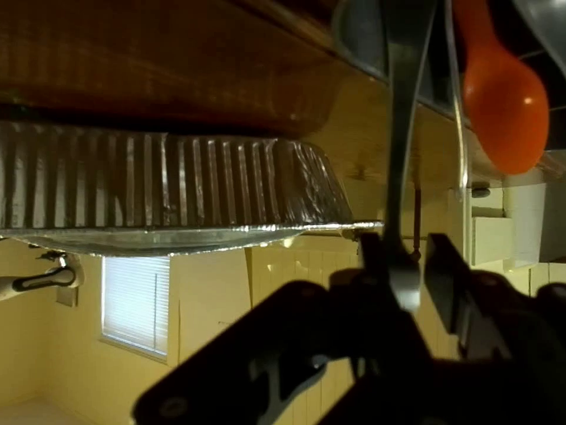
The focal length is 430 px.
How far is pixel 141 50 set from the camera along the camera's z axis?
6.66 inches

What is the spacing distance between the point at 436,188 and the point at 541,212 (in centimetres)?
58.5

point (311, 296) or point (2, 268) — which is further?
point (2, 268)

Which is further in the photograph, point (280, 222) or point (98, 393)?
point (98, 393)

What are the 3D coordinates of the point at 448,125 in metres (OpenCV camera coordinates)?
(0.109, -0.057, 0.276)

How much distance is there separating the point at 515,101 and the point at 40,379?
434.3cm

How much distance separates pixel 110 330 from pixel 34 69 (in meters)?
3.497

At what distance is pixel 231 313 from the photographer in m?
2.524

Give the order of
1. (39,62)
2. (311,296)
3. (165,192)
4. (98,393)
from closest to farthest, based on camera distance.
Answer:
1. (311,296)
2. (39,62)
3. (165,192)
4. (98,393)

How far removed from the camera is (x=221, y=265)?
2.560 m

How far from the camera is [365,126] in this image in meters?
0.283

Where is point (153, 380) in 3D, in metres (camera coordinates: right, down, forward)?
(-0.856, 1.120, 2.979)

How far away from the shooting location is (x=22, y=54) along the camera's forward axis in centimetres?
17.4

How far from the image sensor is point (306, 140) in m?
0.326

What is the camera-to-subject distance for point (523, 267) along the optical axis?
101.9 centimetres

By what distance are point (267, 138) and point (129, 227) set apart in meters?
0.109

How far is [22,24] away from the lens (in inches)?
5.94

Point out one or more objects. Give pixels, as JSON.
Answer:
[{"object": "silver utensil", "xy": [402, 107]}]
